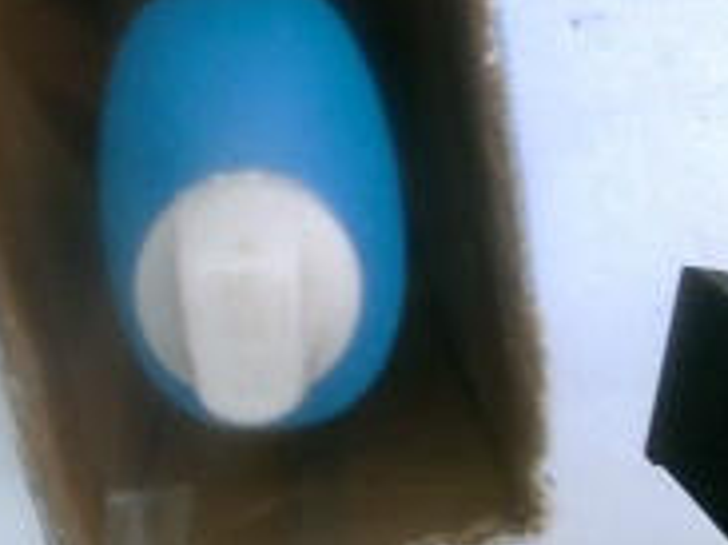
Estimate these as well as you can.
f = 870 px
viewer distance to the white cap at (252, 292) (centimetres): 12.9
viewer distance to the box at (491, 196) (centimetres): 15.9
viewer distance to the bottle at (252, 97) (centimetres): 14.7
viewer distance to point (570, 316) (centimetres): 33.5
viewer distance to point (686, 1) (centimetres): 30.9
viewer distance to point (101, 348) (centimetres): 20.5
